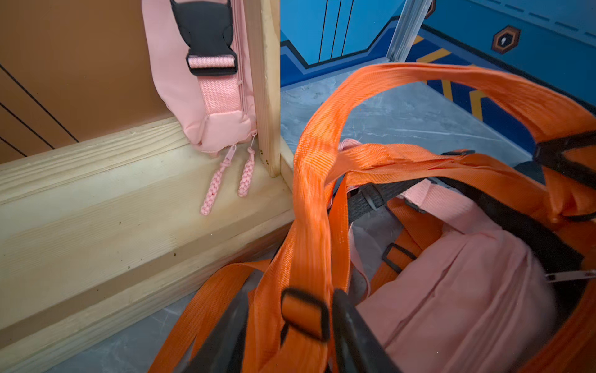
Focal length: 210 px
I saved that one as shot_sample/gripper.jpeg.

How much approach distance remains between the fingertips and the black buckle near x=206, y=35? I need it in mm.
138
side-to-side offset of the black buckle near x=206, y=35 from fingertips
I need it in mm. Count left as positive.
+69
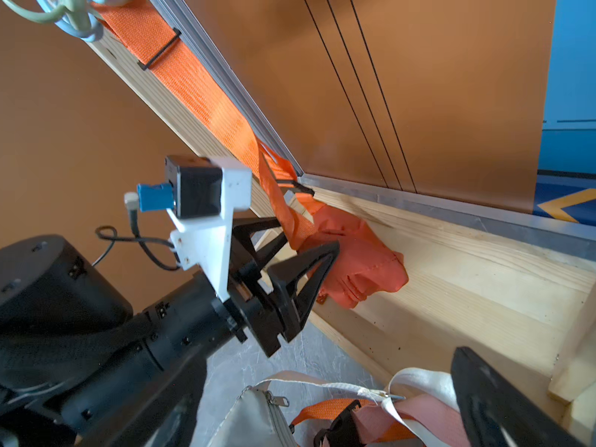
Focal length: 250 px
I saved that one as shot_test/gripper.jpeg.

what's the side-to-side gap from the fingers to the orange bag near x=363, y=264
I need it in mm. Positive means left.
-33
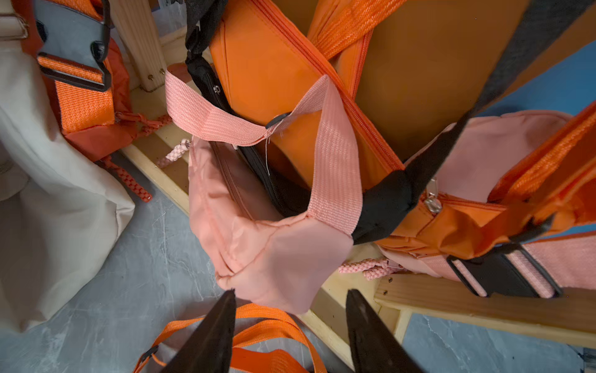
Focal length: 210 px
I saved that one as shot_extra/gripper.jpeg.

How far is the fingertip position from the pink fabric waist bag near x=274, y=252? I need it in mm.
36
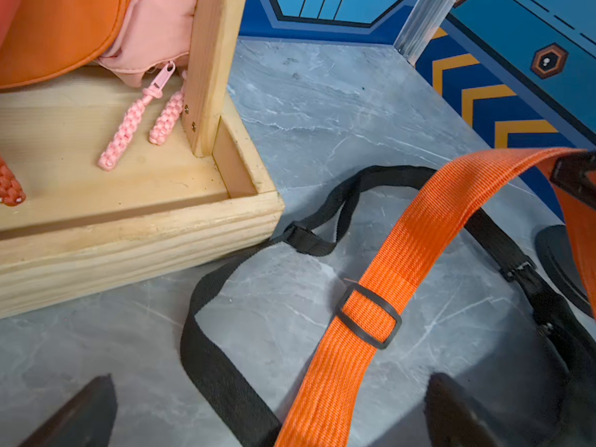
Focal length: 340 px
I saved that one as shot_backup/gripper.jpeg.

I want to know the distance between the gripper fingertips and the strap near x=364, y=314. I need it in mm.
173
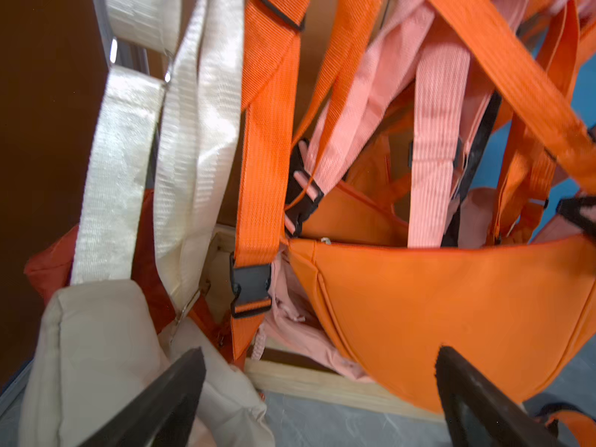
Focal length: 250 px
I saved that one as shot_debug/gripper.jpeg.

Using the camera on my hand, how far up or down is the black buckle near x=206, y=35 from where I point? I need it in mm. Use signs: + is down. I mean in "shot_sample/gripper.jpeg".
-112
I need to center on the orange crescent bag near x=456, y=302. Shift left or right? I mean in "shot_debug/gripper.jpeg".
right
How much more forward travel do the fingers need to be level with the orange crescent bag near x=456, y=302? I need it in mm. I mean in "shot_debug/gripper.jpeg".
131
